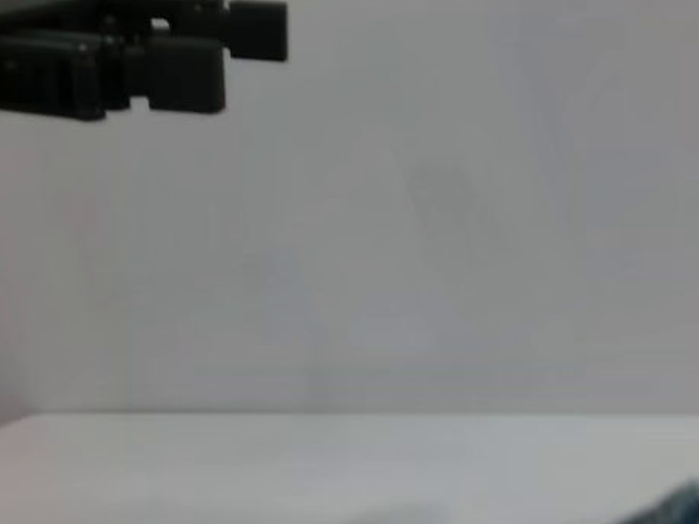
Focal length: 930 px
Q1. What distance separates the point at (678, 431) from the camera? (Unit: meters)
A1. The camera is 0.480 meters from the point at (678, 431).

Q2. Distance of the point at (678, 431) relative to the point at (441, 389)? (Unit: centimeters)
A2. ~14.7 centimeters

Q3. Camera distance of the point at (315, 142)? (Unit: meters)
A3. It's about 0.555 meters away.

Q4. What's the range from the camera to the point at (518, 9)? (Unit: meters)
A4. Maybe 0.457 meters.

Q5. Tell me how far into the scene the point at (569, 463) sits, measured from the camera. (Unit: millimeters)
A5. I'd estimate 476 millimeters.

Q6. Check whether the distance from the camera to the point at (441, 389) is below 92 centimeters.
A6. Yes

